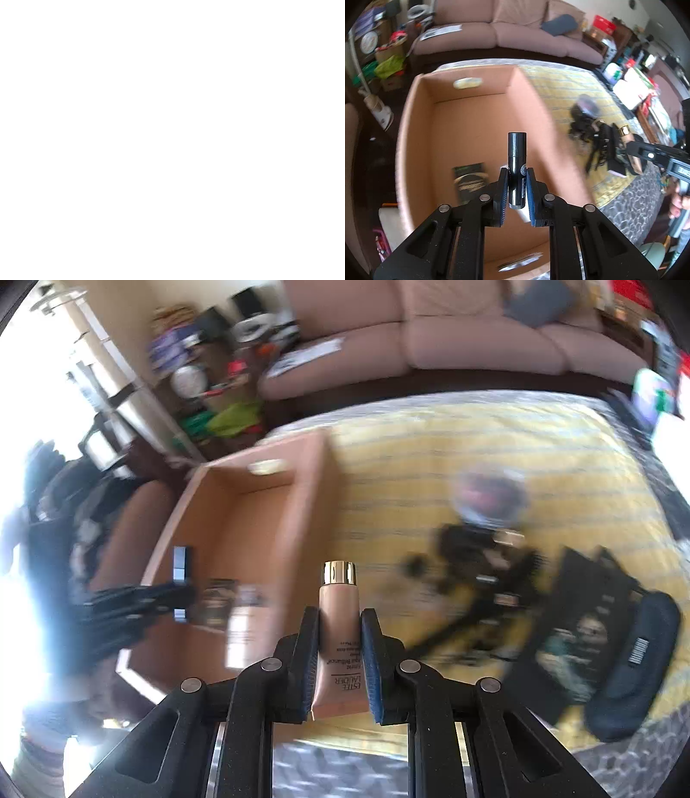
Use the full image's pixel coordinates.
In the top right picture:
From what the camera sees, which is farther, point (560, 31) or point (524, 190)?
point (560, 31)

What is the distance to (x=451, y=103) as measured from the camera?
286mm

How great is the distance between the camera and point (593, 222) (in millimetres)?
51

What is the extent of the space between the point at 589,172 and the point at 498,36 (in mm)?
979

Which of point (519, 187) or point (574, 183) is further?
point (574, 183)

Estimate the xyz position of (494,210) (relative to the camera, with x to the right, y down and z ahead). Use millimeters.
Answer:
(-13, 41, 69)

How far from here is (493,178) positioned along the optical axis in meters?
0.222

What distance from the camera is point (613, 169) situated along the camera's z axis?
28.0cm

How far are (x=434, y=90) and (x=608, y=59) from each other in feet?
7.937

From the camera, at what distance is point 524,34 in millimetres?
788

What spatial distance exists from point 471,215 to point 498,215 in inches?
0.60

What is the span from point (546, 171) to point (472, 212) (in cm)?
18.7

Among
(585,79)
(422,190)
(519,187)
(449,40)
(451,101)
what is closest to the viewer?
(519,187)

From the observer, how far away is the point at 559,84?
1.414ft

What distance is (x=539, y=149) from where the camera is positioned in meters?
0.244

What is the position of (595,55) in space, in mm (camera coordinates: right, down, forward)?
(879, -936, 1078)

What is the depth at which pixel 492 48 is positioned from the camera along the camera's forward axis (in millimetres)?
783

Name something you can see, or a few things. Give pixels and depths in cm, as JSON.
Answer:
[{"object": "yellow striped cloth", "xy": [565, 90], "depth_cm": 42.0}, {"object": "pink sofa", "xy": [508, 32], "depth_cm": 75.6}, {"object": "open brown cardboard box", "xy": [474, 121], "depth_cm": 27.5}, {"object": "white round label", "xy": [523, 169], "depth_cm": 11.2}]
